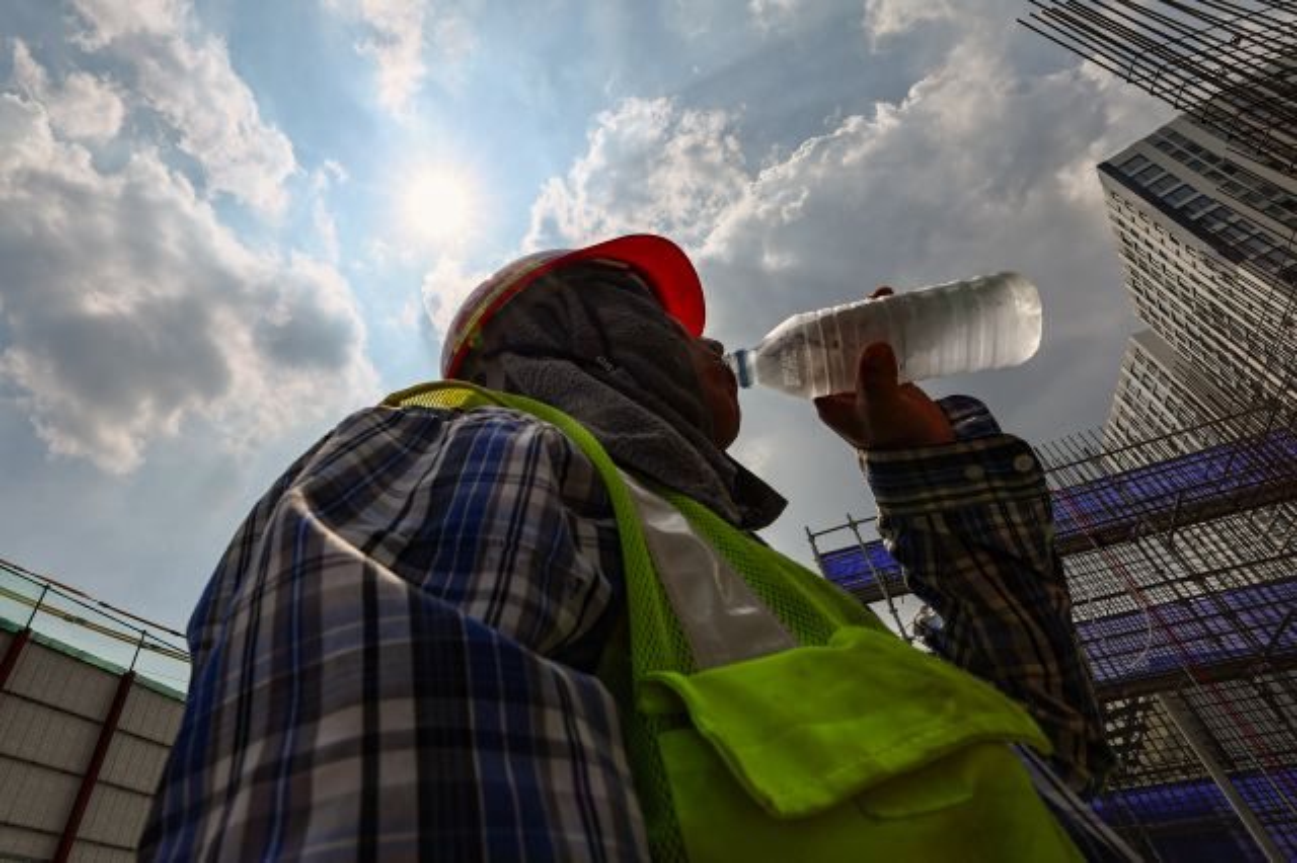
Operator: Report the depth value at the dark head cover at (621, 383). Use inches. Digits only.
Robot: 21.6
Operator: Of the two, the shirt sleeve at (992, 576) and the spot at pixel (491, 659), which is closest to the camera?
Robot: spot at pixel (491, 659)
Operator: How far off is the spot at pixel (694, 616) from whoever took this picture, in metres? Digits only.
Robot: 0.356
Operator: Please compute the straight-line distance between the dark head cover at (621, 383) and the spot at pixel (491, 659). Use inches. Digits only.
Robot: 11.4
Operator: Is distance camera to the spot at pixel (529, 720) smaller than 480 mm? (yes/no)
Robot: Yes.
